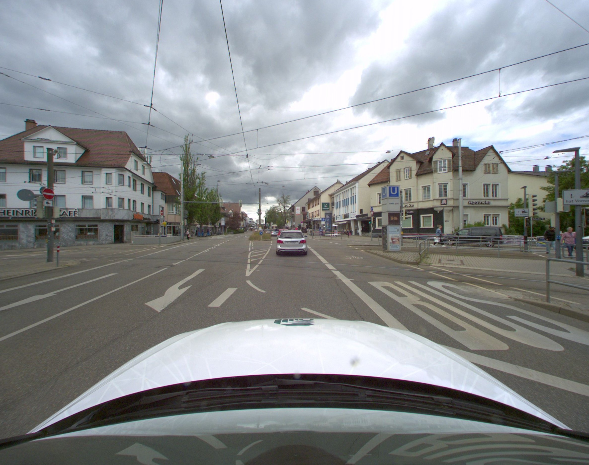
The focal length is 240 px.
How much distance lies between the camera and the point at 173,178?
56.4 meters

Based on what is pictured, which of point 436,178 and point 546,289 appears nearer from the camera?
point 546,289

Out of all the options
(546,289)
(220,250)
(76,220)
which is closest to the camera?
(546,289)

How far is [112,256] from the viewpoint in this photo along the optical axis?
650 inches

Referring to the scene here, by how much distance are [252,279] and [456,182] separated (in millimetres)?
32965

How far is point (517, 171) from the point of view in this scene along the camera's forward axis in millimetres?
39175

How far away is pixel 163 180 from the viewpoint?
50.8 meters

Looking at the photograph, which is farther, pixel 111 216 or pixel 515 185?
pixel 515 185

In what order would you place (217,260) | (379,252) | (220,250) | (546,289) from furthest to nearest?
(220,250) → (379,252) → (217,260) → (546,289)

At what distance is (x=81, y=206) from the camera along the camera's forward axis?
28846 mm

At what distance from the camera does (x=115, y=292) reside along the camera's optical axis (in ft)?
20.6

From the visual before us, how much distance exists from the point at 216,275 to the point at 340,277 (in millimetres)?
4212

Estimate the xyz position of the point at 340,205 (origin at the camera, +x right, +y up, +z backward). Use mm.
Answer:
(10433, 6113, -54888)

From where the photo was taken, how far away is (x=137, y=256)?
15.5 metres

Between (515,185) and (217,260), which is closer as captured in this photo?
(217,260)

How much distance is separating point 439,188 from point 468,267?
83.4ft

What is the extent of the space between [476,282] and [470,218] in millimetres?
29831

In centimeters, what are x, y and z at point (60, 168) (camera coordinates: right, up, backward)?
(-2767, 749, -2785)

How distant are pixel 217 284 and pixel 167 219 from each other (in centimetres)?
4877

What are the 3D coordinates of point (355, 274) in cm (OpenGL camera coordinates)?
(205, -142, -832)

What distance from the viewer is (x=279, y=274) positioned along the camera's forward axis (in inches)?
331

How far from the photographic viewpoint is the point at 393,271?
29.0ft

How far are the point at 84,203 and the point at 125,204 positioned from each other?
4309 millimetres
